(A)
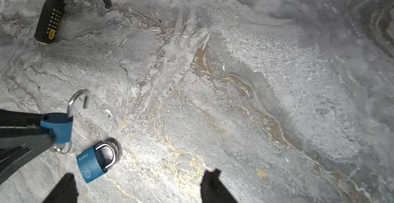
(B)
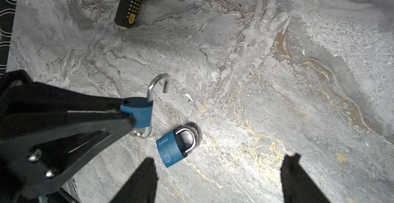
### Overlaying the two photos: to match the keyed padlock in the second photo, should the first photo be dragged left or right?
right

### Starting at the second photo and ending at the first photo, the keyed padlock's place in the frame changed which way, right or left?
left

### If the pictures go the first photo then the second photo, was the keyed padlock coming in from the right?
no

